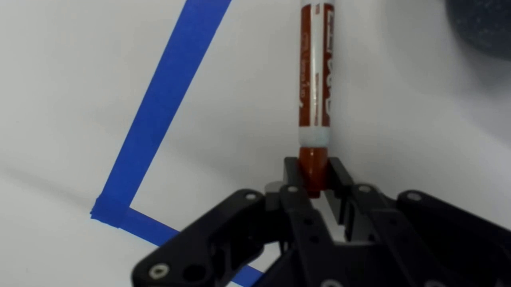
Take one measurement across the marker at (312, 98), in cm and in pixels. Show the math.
Real size ≈ 1.7 cm
Edge pixels: (299, 98), (330, 99)
Apparent size = √((330 - 299)² + (99 - 98)²) = 31 px
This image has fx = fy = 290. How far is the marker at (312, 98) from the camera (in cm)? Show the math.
Depth = focal length × real size / apparent size = 290 × 1.7 / 31 = 15.9 cm
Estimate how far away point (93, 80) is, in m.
0.20
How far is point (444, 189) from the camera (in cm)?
21.0
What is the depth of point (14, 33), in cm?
18.9
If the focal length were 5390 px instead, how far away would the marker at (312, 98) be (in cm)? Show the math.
Depth = focal length × real size / apparent size = 5390 × 1.7 / 31 = 295.6 cm
